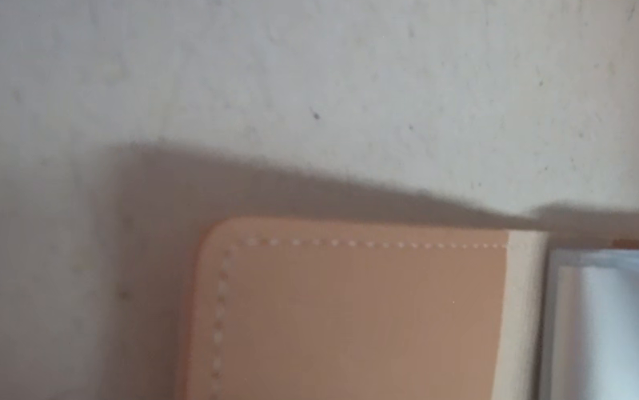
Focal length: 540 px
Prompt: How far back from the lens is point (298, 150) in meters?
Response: 0.081 metres

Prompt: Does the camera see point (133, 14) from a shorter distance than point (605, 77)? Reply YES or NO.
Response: YES

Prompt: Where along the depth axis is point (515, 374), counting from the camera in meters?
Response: 0.105 metres

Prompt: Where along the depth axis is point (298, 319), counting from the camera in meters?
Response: 0.079 metres

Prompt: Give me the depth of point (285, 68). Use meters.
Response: 0.080 metres

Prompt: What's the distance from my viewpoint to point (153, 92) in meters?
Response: 0.073 metres

